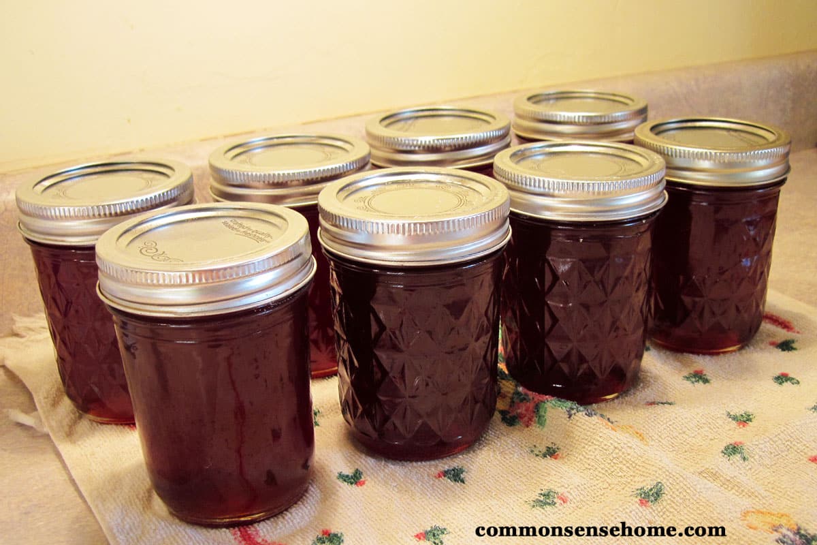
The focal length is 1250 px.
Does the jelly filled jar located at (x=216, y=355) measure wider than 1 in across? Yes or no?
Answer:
yes
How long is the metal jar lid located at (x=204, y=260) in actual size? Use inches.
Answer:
about 2.8 in
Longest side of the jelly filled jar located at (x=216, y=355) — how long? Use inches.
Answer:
about 4.3 in
